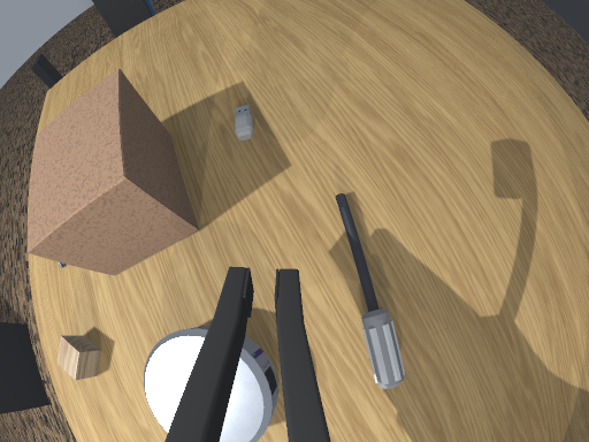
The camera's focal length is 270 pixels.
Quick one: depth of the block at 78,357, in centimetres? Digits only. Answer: 13.9
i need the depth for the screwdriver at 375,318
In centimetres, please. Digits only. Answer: 14.5
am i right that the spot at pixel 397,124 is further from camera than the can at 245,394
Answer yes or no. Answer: Yes
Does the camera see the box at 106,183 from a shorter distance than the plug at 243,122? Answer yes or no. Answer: Yes
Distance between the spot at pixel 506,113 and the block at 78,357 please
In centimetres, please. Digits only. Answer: 45.8
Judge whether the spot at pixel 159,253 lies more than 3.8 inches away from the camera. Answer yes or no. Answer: Yes
